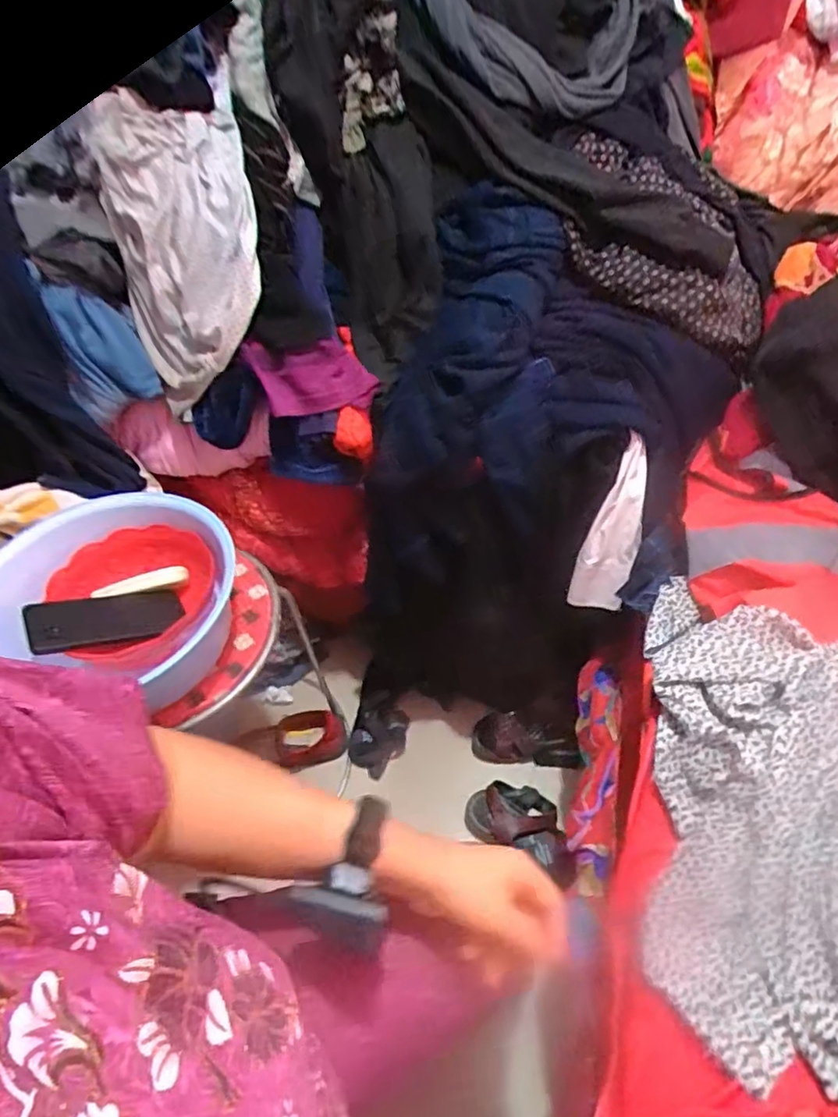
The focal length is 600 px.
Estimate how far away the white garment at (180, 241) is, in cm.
71.4
